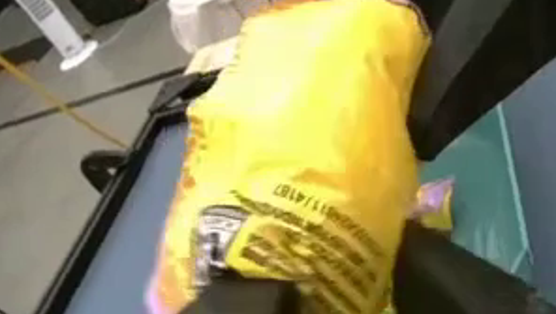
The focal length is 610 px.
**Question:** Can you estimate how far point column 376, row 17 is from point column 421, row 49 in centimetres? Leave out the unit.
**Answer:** 1.3

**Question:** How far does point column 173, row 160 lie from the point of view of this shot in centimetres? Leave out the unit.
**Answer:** 70.5

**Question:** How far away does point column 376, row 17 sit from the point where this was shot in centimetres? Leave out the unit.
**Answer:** 10.0

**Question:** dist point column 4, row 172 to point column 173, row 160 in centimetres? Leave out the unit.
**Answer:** 301.1

